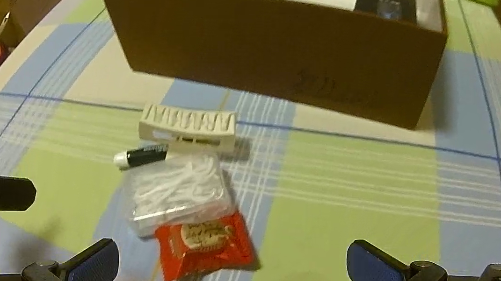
1. Estimate the true distance between the red candy packet at (219, 243) and the box at (245, 5).
About 19.5 centimetres.
2. Could you tell me the width of the red candy packet?
About 3.6 centimetres.
3. Could you estimate how far the red candy packet is from the camera?
About 25.0 centimetres.
4. please estimate depth for the box at (245, 5)
About 27.8 centimetres.
5. Quick question, how long is the red candy packet?
About 6.8 centimetres.
